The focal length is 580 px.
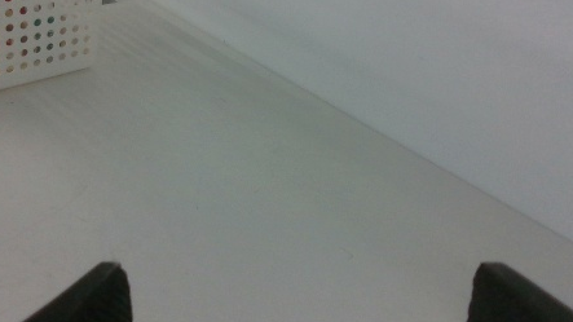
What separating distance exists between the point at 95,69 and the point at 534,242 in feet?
1.737

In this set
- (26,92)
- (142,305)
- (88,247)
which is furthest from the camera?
(26,92)

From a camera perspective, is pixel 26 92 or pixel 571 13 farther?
pixel 26 92

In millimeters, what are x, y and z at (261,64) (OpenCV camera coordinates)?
(-34, -136, 815)

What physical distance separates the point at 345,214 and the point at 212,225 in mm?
136

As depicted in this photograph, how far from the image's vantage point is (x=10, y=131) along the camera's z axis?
22.22 inches

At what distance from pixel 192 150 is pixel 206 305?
20.7 centimetres

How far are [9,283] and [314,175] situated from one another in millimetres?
311

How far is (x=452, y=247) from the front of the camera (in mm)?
565

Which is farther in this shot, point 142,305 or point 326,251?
point 326,251

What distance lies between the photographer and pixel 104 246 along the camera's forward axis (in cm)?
46.6

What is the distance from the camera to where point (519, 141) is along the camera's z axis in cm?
61.5

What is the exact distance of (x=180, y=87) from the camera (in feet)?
2.335

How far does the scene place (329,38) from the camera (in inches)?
28.25

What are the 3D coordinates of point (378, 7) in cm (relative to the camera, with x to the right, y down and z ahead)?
(10.3, -17.3, 66.0)

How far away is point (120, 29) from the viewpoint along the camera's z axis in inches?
32.03

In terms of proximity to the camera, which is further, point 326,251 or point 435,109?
point 435,109

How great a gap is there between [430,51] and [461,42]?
0.037m

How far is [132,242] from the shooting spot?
0.477m

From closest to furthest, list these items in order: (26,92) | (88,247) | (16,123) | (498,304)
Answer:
(498,304) < (88,247) < (16,123) < (26,92)

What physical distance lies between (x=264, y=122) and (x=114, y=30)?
284 mm

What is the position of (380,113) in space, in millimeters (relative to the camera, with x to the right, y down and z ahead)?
(114, -58, 710)

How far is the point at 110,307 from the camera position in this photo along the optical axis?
105mm
